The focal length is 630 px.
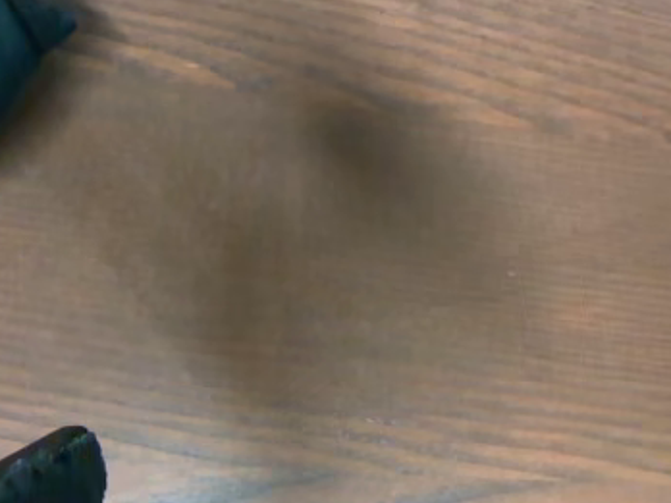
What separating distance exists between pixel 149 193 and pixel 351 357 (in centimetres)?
12.4

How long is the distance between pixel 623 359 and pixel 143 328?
0.760 ft

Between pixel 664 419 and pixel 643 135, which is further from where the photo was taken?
pixel 643 135

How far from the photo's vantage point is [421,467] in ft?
0.93

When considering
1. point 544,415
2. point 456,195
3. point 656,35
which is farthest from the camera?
point 656,35

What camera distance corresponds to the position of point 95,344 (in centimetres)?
28.8

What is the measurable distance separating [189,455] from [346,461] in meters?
0.07

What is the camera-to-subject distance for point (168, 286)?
0.973 ft

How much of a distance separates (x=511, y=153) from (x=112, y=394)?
22.7cm

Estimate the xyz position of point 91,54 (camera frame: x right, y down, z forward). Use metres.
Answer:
(-0.121, -0.099, 0.324)

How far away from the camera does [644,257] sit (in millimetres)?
319

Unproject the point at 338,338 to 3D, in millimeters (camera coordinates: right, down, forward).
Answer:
(2, 40, 296)

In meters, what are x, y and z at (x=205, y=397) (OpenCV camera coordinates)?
(-0.056, 0.064, 0.285)

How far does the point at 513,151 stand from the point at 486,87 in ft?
0.13

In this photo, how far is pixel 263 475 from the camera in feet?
0.91

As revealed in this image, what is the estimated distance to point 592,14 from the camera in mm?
357

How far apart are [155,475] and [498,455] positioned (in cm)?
15.2

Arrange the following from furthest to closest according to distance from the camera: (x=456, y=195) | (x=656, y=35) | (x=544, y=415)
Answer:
(x=656, y=35), (x=456, y=195), (x=544, y=415)

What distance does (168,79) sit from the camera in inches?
12.76

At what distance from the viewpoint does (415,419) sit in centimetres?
28.9

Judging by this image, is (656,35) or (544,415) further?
(656,35)

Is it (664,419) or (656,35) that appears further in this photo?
(656,35)

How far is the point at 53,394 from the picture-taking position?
0.922 feet
